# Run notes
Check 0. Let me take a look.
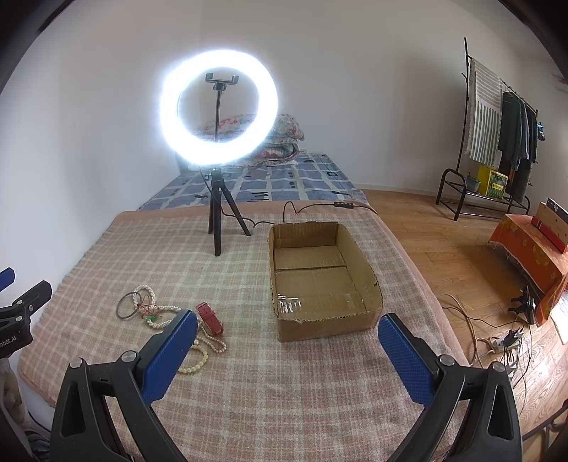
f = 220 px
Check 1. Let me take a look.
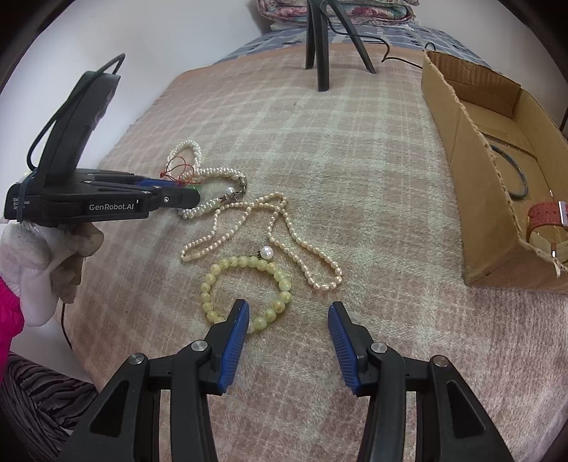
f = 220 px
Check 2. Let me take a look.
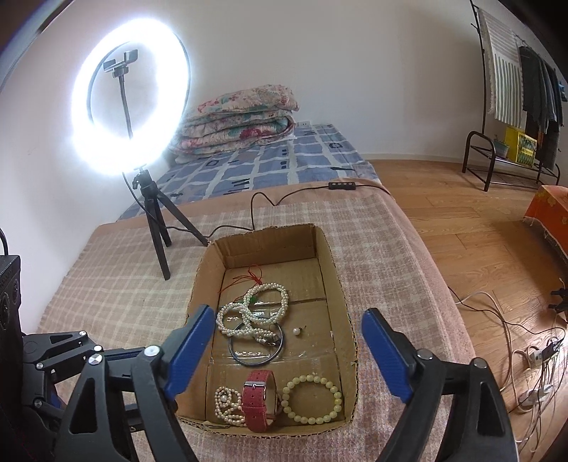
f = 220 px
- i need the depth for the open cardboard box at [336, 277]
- ~23.9cm
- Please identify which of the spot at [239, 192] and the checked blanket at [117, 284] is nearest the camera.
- the checked blanket at [117, 284]
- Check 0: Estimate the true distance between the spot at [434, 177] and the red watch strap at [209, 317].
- ~230.9cm
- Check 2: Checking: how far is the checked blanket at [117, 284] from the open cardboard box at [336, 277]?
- ~45.7cm
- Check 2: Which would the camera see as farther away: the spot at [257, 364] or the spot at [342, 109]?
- the spot at [342, 109]
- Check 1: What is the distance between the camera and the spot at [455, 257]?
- ~11.2cm
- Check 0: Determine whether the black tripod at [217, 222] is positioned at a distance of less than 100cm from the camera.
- yep
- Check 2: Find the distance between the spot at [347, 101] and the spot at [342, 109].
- ~7.3cm
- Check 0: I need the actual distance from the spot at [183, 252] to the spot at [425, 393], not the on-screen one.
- ~56.3cm
